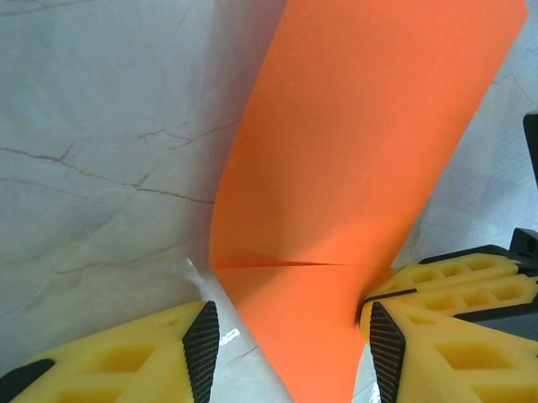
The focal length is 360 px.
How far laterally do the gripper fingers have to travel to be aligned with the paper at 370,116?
right: 2.3cm
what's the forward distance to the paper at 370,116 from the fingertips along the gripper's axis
approximately 3.9cm
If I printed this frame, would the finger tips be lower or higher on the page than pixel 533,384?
higher
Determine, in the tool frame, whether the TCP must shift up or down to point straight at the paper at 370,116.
up
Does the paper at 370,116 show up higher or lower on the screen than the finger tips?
higher
